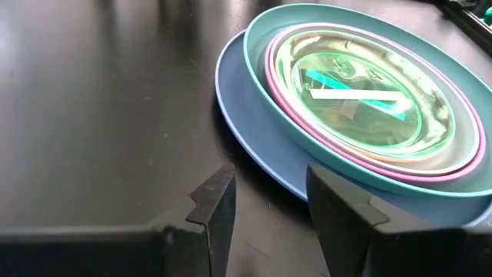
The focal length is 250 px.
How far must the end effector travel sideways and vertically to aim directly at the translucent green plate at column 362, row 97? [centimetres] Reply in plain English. About 10.0 cm to the right and 1.0 cm up.
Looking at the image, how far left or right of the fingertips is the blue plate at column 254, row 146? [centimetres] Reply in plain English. Probably 0.4 cm to the left.
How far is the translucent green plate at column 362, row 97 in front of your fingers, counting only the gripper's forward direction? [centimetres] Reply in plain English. 14.1 cm from the fingertips.
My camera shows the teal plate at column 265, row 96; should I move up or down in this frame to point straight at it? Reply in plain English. That's a move up.
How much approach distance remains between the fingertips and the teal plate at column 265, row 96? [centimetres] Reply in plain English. Still 9.6 cm.
